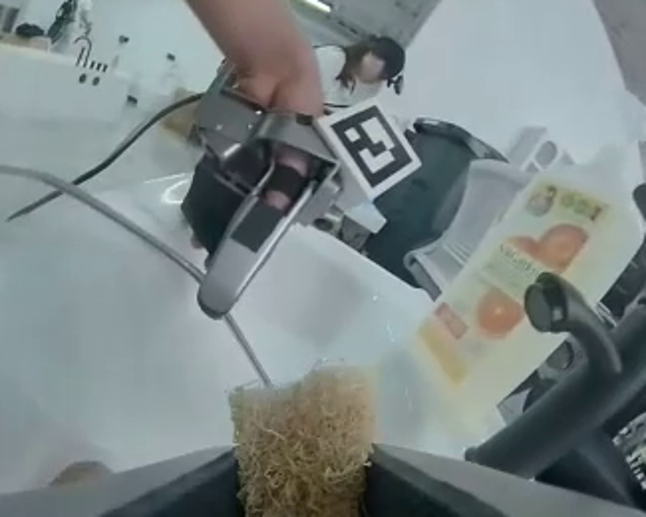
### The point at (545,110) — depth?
2407mm

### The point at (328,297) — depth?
399mm

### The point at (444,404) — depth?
220mm

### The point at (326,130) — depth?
197mm

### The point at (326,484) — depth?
71mm

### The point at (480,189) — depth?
1123mm

